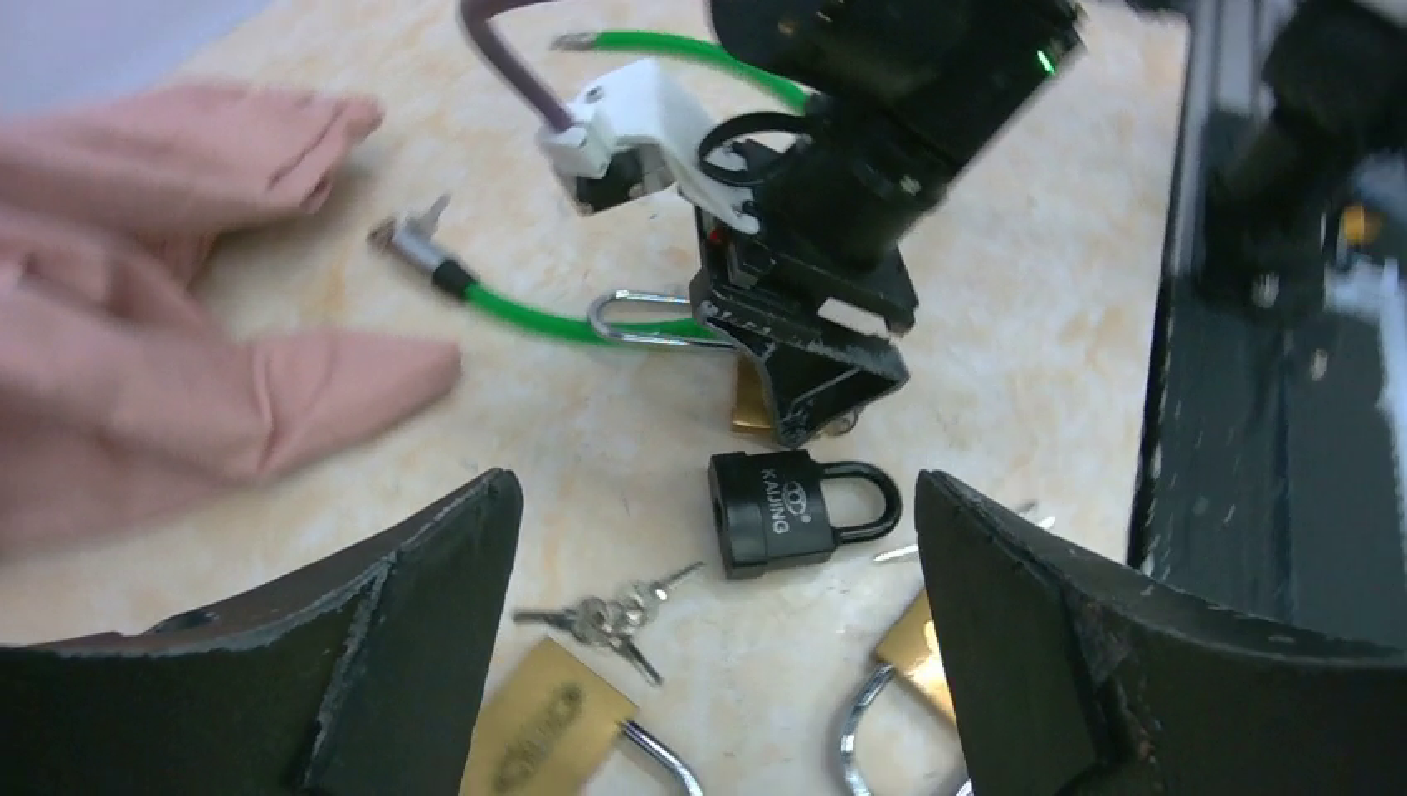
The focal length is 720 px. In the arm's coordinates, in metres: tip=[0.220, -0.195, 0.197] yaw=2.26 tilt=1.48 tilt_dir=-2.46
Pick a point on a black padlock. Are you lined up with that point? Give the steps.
Black padlock: at (778, 534)
Where the gripper would land if lowered vertically: (718, 694)
Error right in the image: about 0.027 m
Error up in the image: about 0.059 m
Image right, in the arm's axes = (cos(yaw), sin(yaw)) = (cos(2.26), sin(2.26)) = (-0.636, 0.772)
Image up, in the arm's axes = (-sin(yaw), cos(yaw)) = (-0.772, -0.636)
Move = error right * image right + error up * image up = 0.027 * (-0.636, 0.772) + 0.059 * (-0.772, -0.636) = (-0.063, -0.017) m
New position = tip + move = (0.220, -0.195) + (-0.063, -0.017) = (0.157, -0.212) m
Distance to move = sqrt((-0.063)^2 + (-0.017)^2) = 0.065 m
Lined up (within 0.02 m)? 0.065 >= 0.02, so no
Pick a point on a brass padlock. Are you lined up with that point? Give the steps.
Brass padlock: at (555, 717)
Where the gripper would land if lowered vertically: (718, 694)
Error right in the image: about -0.064 m
Error up in the image: about -0.012 m
Image right, in the arm's axes = (cos(yaw), sin(yaw)) = (cos(2.26), sin(2.26)) = (-0.636, 0.772)
Image up, in the arm's axes = (-sin(yaw), cos(yaw)) = (-0.772, -0.636)
Move = error right * image right + error up * image up = -0.064 * (-0.636, 0.772) + (-0.012) * (-0.772, -0.636) = (0.050, -0.042) m
New position = tip + move = (0.220, -0.195) + (0.050, -0.042) = (0.270, -0.237) m
Distance to move = sqrt(0.050^2 + (-0.042)^2) = 0.065 m
Lined up (within 0.02 m)? 0.065 >= 0.02, so no
